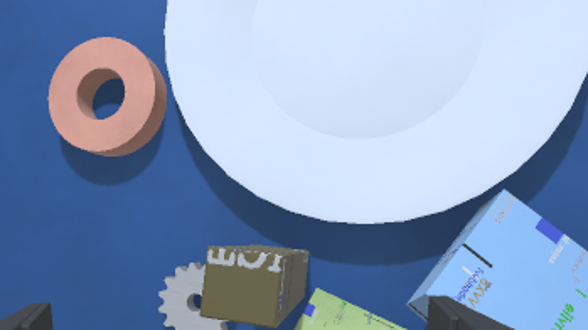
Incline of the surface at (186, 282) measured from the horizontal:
0°
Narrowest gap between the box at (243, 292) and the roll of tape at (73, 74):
95mm
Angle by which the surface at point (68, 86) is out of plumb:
88°
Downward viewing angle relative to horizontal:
79°
